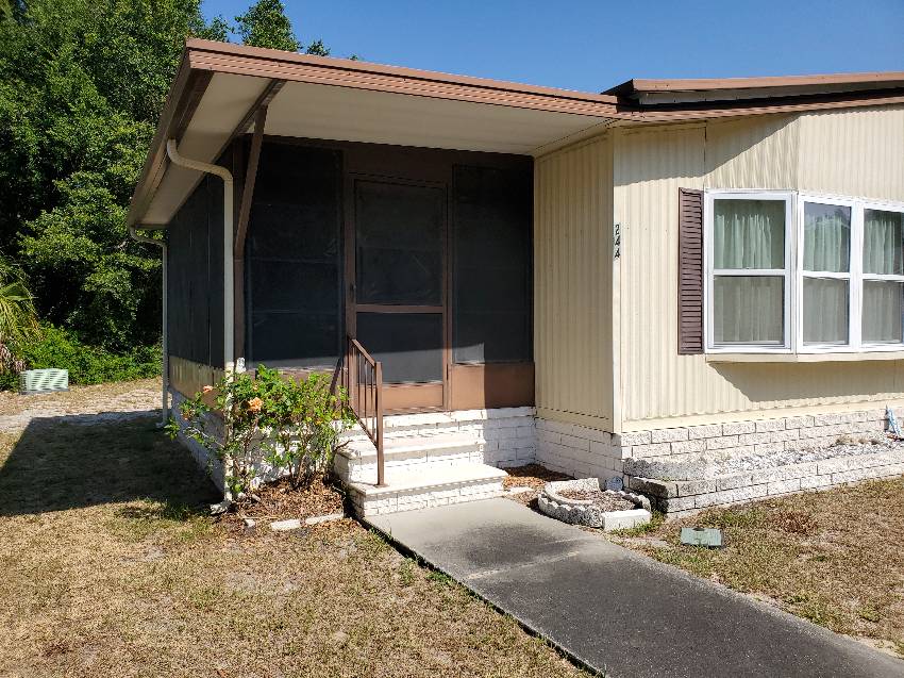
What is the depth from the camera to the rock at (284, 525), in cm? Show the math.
Opposite edges: (269, 527), (303, 523)
Physical span across the view: about 22.4 cm
Span in pixels = sqrt((303 - 269)^2 + (527 - 523)^2) = 34 px
Focal length: about 680 px
Depth = focal length * physical span / span in pixels = 680 * 22.4 / 34 = 448.0 cm
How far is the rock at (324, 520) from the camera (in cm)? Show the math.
Opposite edges: (304, 522), (344, 516)
Physical span across the view: about 27.4 cm
Span in pixels = sqrt((344 - 304)^2 + (522 - 516)^2) = 40 px
Depth = focal length * physical span / span in pixels = 680 * 27.4 / 40 = 465.8 cm
